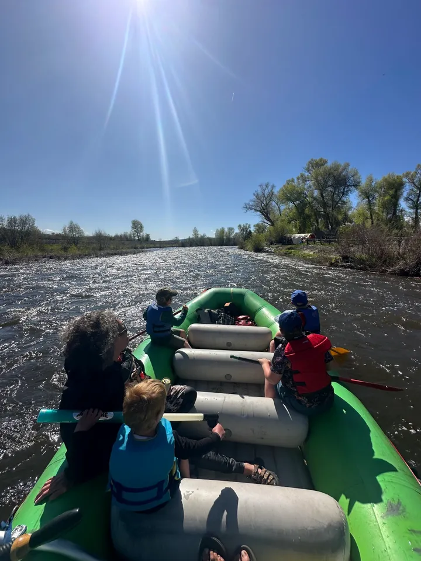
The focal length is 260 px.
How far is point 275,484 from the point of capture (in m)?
2.05

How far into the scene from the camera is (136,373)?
212 cm

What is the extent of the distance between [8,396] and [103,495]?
3.64m

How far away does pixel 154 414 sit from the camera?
1395mm

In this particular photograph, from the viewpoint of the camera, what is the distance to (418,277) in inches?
481

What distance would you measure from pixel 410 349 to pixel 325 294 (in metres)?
4.72

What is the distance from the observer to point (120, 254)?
115ft

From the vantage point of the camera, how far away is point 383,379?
4.46m

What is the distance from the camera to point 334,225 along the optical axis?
111ft

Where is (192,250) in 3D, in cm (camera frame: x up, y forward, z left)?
(552, 4703, 337)

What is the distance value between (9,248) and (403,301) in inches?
1194

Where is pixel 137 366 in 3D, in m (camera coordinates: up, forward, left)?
(-0.75, 2.24, 0.64)

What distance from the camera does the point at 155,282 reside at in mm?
14047

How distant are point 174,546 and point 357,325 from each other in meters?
6.96

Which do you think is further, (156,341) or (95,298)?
(95,298)

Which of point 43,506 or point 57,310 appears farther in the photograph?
point 57,310

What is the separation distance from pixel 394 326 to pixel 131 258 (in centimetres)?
2637

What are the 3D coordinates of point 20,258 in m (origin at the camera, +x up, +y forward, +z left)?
(1.96, 22.92, 17.00)

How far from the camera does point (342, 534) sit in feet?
4.59

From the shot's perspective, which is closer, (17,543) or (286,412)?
(17,543)

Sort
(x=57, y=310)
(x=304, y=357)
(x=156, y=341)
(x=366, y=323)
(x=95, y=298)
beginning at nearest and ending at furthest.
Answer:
(x=304, y=357)
(x=156, y=341)
(x=366, y=323)
(x=57, y=310)
(x=95, y=298)

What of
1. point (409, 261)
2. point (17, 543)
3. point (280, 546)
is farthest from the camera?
point (409, 261)

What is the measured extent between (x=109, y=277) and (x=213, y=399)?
46.4ft
